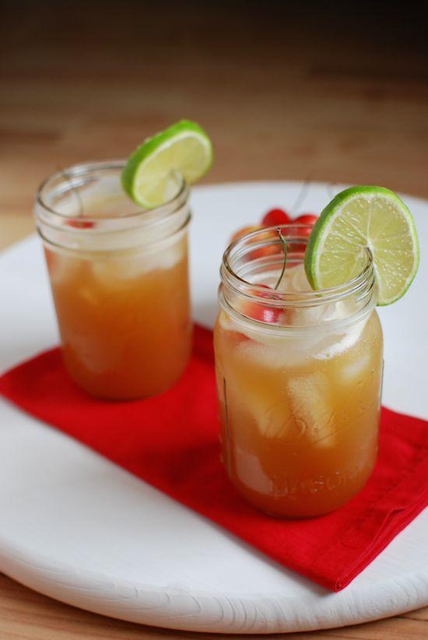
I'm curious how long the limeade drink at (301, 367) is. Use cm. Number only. 13.9
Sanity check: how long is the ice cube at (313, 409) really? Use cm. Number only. 3.4
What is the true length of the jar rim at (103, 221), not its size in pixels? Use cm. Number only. 7.6
